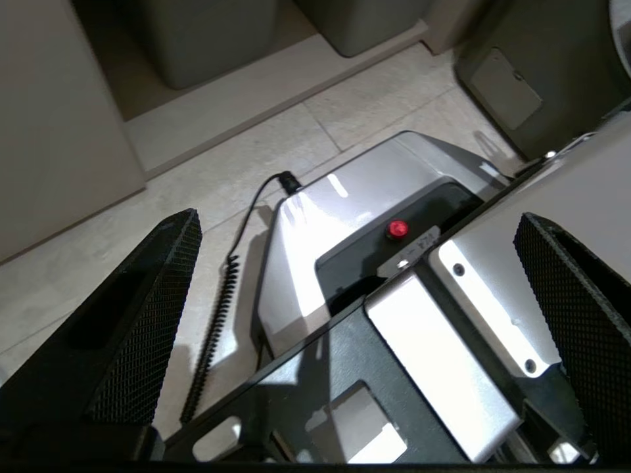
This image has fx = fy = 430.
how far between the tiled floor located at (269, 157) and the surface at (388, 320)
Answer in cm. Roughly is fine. about 64 centimeters
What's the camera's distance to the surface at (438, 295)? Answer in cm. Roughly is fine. about 34 centimeters
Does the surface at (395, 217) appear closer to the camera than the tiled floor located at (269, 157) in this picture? yes
